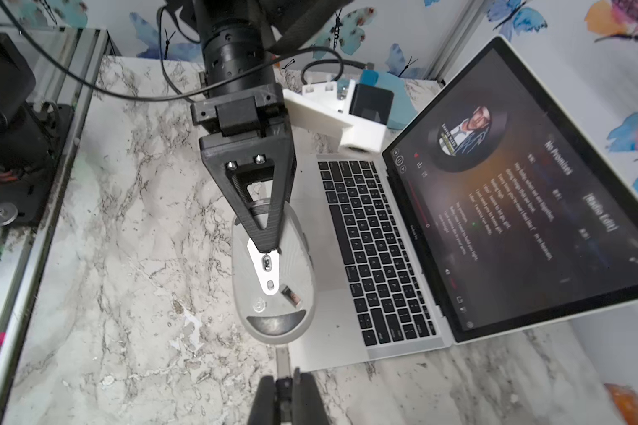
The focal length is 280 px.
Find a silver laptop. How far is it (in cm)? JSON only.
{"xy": [485, 233], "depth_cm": 33.5}
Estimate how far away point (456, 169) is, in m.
0.372
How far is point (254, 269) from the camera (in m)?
0.209
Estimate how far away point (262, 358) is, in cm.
32.3
